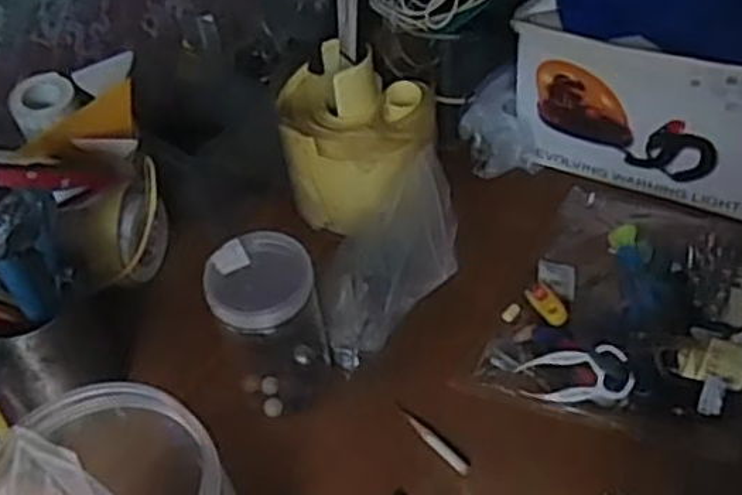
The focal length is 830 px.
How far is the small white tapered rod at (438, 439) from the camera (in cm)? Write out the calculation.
Edge pixels: (400, 408), (469, 472)
Physical size ≈ 6.2 cm
Size in the image = √((469 - 400)² + (472 - 408)²) = 94 px
Depth = focal length × physical size / size in the image = 830 × 6.2 / 94 = 54.7 cm
